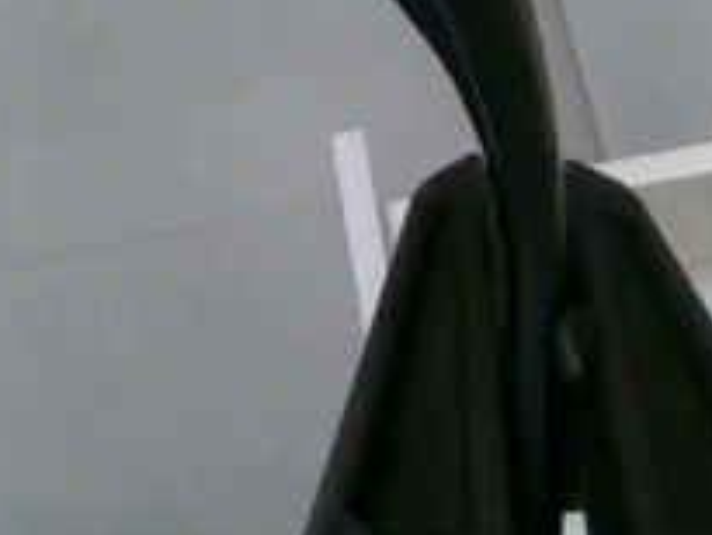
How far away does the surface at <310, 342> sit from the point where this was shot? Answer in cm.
112.2

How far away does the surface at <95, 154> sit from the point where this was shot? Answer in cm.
124.8

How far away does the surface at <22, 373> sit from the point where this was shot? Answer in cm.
117.4

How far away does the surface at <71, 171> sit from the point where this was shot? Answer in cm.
124.7

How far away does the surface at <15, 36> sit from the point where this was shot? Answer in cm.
132.5

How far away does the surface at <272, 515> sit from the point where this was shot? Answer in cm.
107.2

